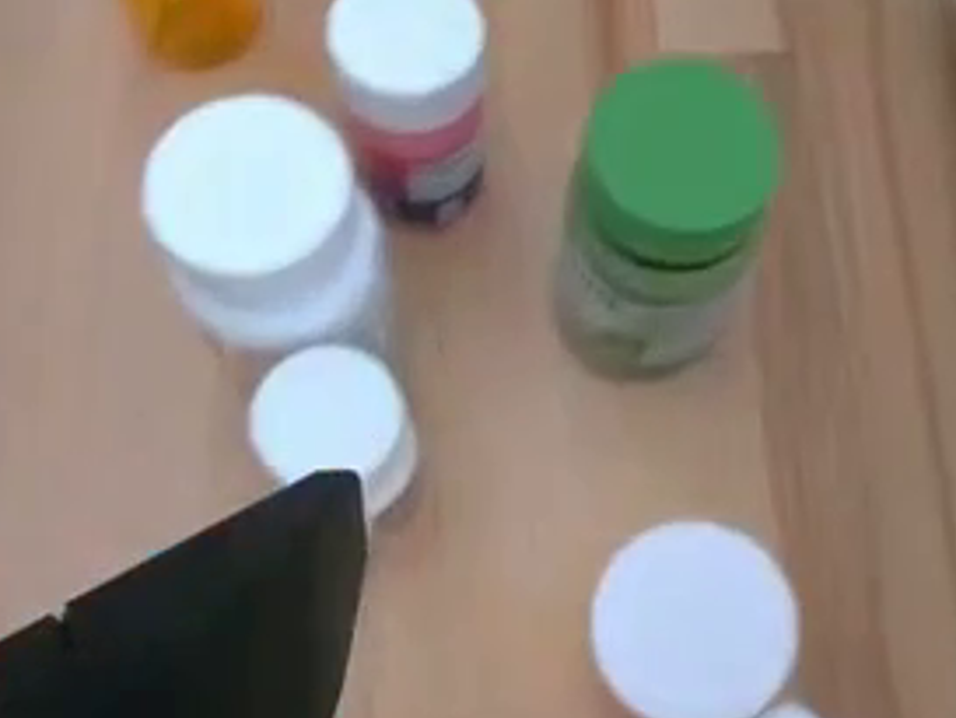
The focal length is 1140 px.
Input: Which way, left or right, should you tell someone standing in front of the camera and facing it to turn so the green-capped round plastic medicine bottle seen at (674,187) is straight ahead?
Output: Left
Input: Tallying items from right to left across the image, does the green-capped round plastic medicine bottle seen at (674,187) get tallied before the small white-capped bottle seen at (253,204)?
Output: Yes
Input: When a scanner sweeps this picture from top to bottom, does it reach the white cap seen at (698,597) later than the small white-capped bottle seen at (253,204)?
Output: Yes
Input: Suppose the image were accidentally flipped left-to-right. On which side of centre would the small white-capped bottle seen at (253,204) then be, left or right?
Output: Right
